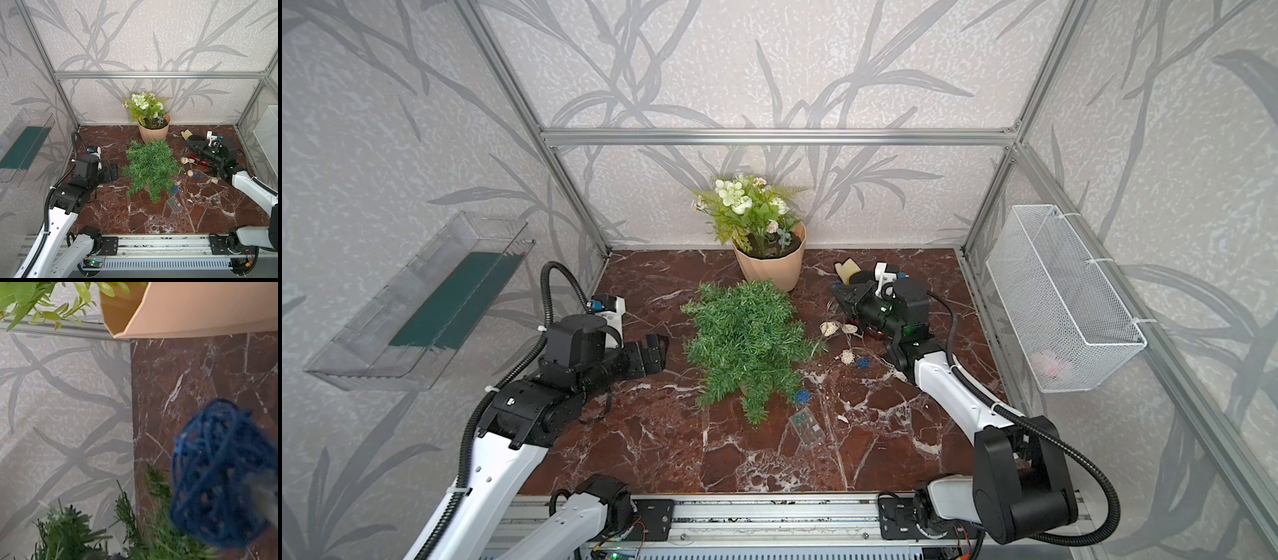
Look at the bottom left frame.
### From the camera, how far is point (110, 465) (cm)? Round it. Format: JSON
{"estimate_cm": 87}

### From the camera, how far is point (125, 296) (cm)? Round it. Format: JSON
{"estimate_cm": 37}

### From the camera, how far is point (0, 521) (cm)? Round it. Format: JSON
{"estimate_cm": 77}

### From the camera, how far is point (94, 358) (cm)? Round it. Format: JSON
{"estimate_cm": 89}

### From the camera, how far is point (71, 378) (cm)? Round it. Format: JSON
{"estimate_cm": 86}

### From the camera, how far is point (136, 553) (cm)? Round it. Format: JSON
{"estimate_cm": 26}

